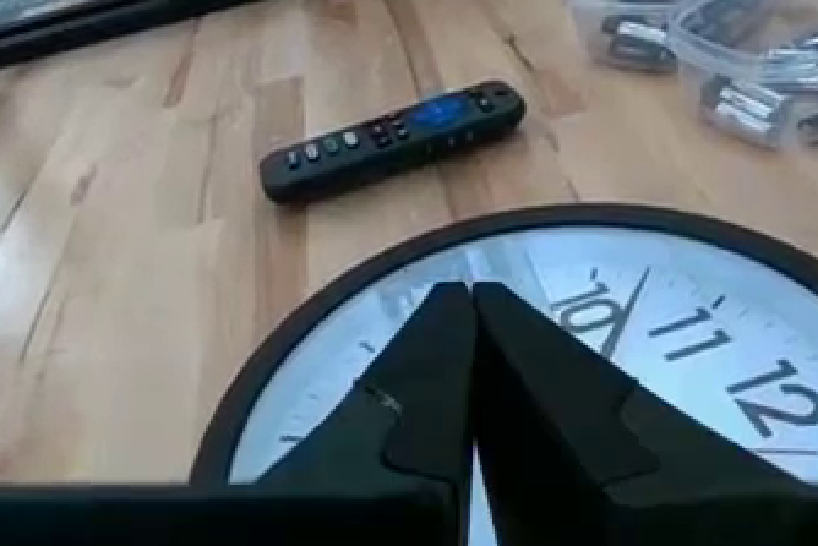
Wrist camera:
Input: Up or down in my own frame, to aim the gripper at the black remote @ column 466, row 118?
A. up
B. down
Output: B.
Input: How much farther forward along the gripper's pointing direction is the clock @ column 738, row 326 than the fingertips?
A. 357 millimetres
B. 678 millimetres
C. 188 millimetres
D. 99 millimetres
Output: D.
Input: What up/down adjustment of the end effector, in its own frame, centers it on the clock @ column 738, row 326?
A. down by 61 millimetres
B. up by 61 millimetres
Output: A.
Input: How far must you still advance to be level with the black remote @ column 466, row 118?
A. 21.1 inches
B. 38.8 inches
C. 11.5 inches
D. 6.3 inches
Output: C.
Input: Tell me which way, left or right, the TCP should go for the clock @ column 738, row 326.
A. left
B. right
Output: B.
